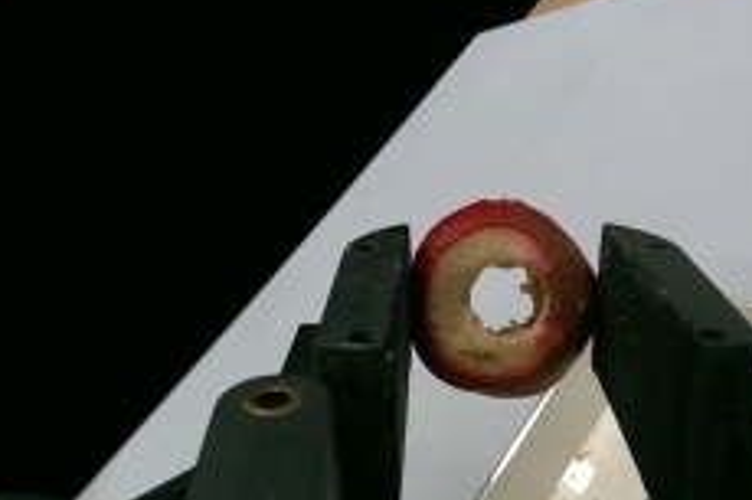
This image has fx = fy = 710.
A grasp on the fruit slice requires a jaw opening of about 2.2 centimetres.
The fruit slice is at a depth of 8.5 centimetres.
